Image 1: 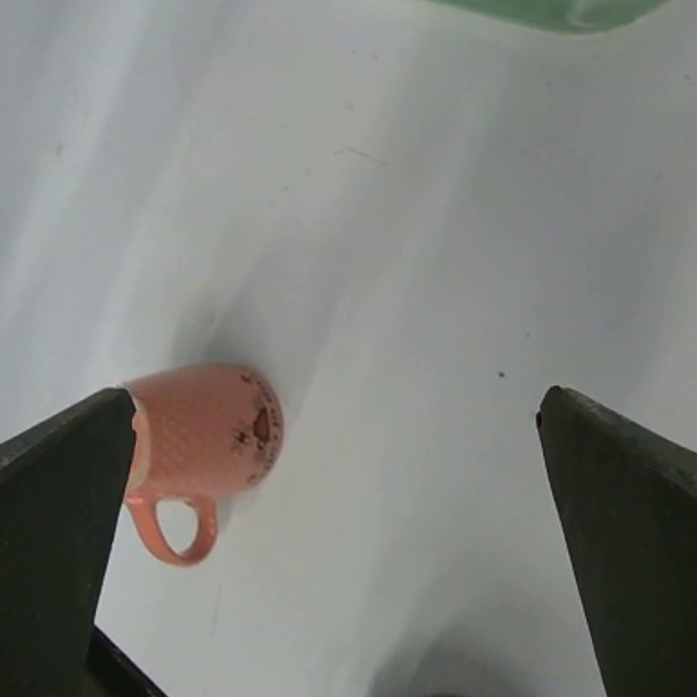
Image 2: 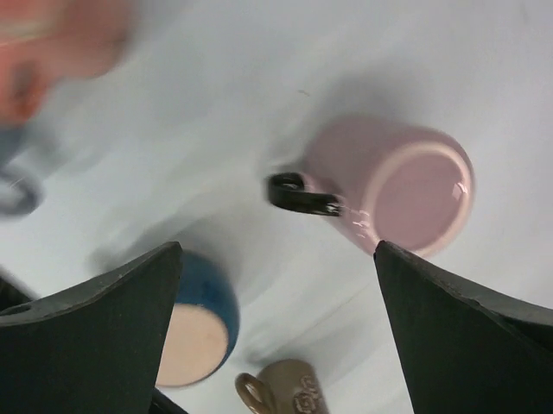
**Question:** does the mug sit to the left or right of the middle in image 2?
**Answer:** right

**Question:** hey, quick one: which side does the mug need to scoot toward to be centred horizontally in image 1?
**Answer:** right

